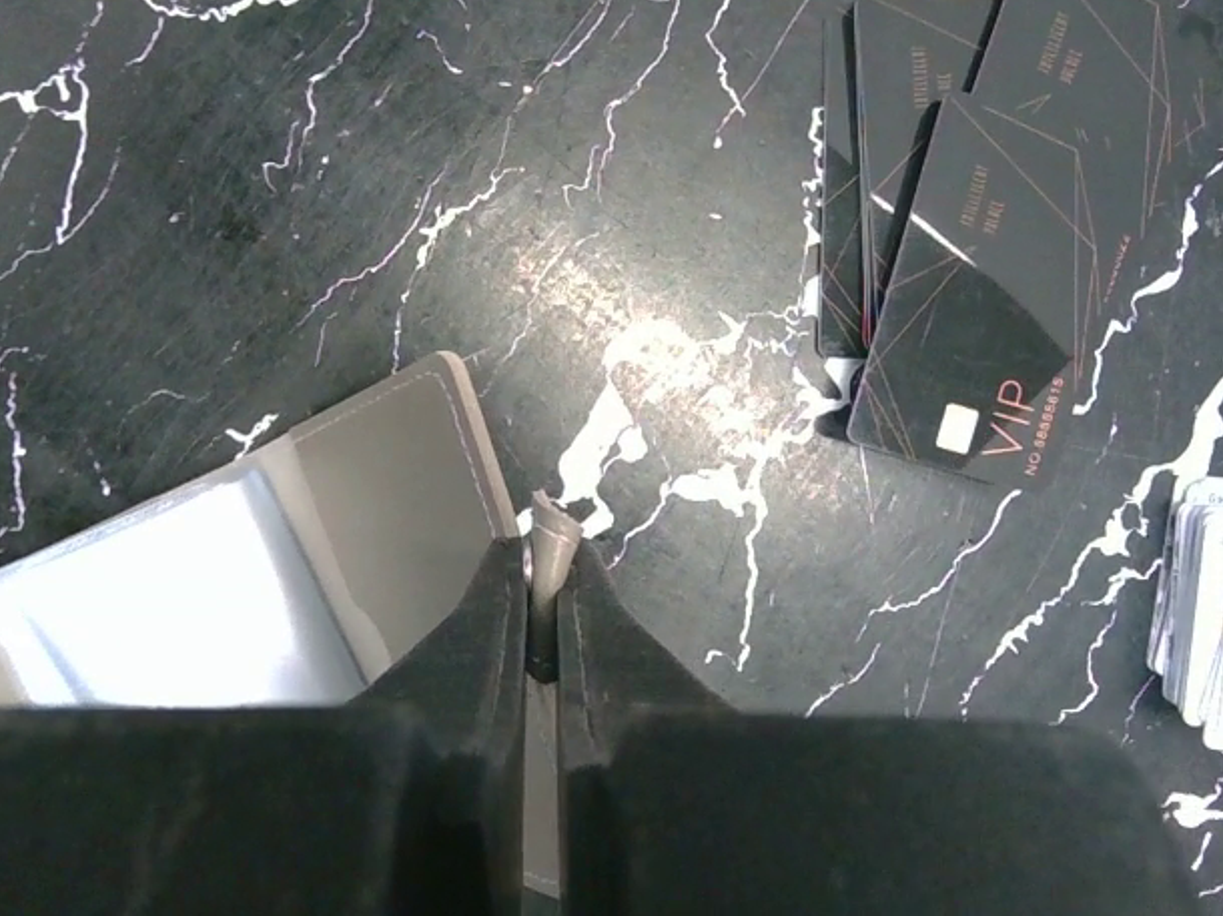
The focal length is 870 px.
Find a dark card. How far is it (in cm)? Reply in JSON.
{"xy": [981, 345], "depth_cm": 21.2}
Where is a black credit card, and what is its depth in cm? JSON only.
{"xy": [845, 325], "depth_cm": 21.7}
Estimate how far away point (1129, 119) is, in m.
0.21
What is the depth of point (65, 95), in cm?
19.9
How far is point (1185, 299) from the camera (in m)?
0.23
